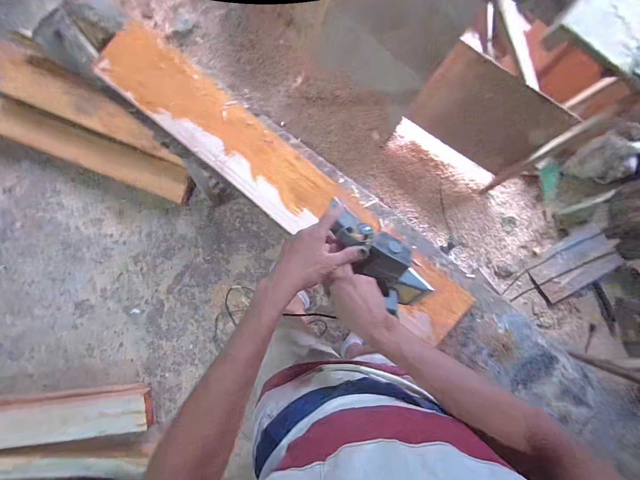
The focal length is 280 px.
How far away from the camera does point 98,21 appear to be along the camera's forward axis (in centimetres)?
75.9

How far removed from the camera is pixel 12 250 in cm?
138.8

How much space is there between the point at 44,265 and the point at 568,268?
253.0 cm

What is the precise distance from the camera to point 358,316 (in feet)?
1.51

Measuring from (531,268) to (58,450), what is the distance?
259.5cm

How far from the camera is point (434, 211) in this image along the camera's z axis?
136.9 cm

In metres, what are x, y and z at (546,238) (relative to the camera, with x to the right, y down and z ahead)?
(1.114, -0.005, 1.386)

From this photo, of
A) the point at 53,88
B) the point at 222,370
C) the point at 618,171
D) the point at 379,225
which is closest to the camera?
the point at 222,370

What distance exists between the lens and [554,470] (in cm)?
30.3

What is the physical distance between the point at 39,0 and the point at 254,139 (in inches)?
73.39

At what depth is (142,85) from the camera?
0.70 m

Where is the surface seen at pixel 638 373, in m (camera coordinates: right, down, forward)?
(1.357, 0.568, 1.197)

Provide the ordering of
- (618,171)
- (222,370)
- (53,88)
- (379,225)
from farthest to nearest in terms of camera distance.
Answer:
(53,88)
(618,171)
(379,225)
(222,370)

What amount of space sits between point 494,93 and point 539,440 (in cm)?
115.9

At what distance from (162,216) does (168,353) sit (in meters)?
0.66

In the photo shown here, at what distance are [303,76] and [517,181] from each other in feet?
3.75

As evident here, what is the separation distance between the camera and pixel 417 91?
3.745 feet

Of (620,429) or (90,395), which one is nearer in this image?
(620,429)

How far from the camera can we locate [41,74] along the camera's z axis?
4.428 feet

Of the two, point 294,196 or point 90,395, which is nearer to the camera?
point 294,196

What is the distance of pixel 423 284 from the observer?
21.61 inches

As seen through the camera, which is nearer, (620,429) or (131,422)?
(620,429)

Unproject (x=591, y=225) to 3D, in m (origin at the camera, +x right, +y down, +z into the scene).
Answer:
(1.263, -0.065, 1.310)
